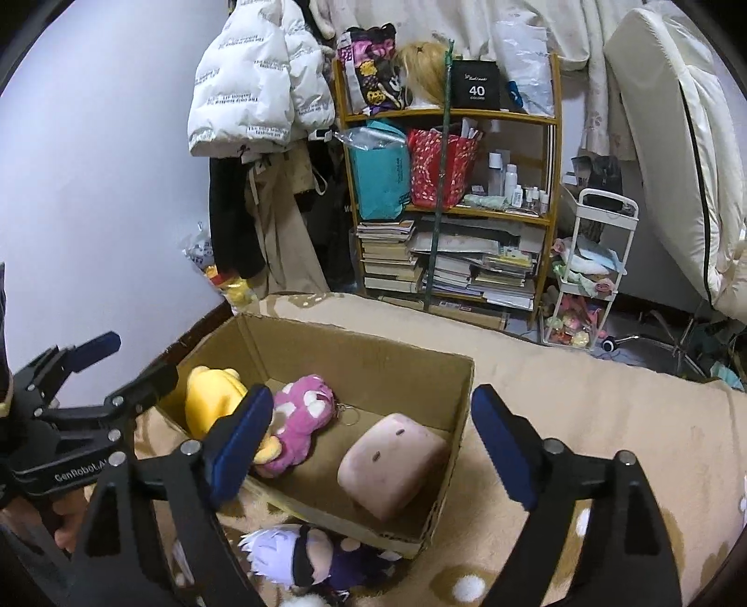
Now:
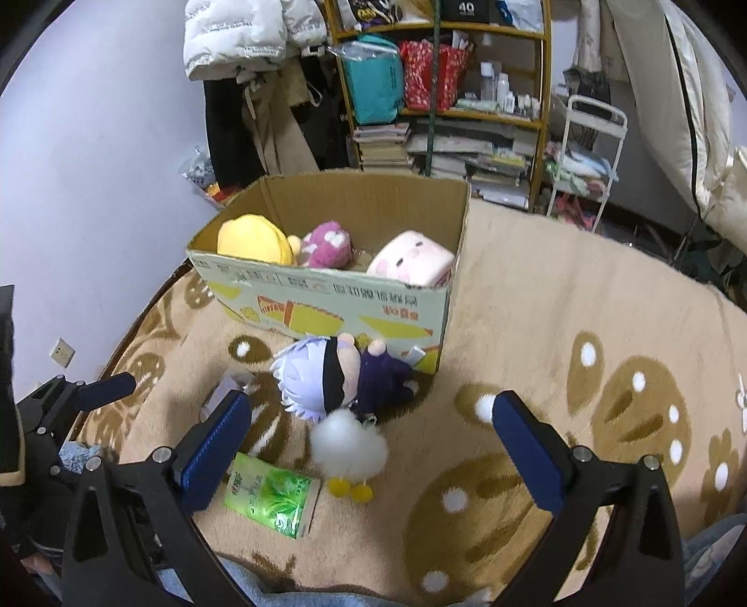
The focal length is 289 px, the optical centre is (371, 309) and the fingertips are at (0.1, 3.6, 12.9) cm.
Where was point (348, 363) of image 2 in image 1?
[319, 557]
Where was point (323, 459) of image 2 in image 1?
out of view
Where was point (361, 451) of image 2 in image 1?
out of view
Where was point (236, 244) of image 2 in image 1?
[200, 407]
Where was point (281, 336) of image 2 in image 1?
[255, 496]
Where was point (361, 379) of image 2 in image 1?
[332, 569]
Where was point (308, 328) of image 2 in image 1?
[284, 503]
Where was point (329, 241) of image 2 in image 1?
[308, 407]
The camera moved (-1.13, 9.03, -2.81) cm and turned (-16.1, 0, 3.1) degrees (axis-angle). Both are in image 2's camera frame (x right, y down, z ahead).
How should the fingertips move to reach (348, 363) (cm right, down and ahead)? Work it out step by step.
Match in image 1: (319, 557)
Lens distortion: too large to triangulate
Depth ≈ 21.7 cm
Right of the camera = (x − centre x) × depth ÷ focal length = (348 − 371) × 21.7 ÷ 289 = -1.7 cm
Down from the camera = (y − centre y) × depth ÷ focal length = (363 − 309) × 21.7 ÷ 289 = 4.1 cm
From the fingertips = (right, down, depth) − fingertips = (-1.7, 4.1, 21.7) − (0.1, 3.6, 12.9) = (-1.8, 0.5, 8.8) cm
Between the fingers? no
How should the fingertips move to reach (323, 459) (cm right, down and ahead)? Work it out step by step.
Match in image 1: out of view, so can't triangulate
Depth ≈ 18.5 cm
Right of the camera ≈ -3.5 cm
Down from the camera ≈ 10.7 cm
From the fingertips = (right, down, depth) − fingertips = (-3.5, 10.7, 18.5) − (0.1, 3.6, 12.9) = (-3.6, 7.1, 5.6) cm
Between the fingers? no
